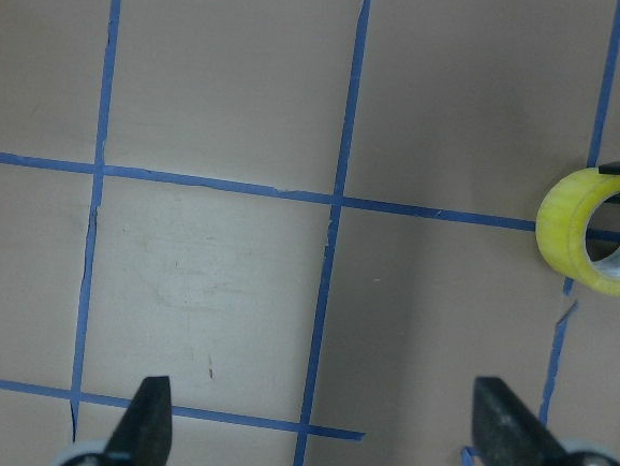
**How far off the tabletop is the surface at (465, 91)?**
0.000 m

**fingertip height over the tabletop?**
0.336 m

